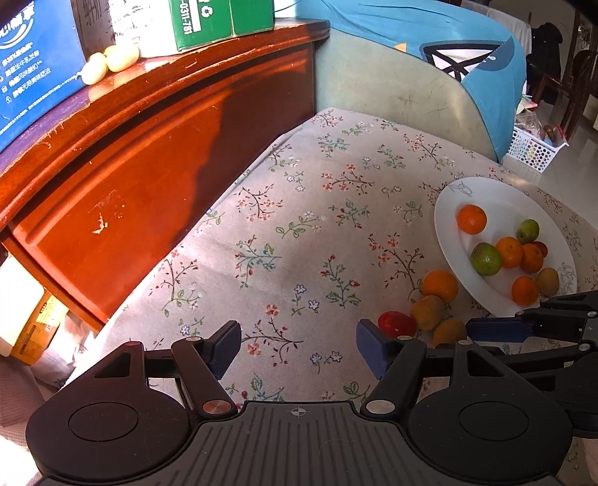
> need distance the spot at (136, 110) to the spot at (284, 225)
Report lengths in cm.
17.5
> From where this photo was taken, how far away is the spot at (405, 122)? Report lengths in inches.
14.7
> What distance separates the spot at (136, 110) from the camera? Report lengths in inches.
6.2
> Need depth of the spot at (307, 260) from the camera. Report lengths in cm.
25.1
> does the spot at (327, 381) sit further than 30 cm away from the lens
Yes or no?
no
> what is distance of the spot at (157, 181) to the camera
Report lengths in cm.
22.3
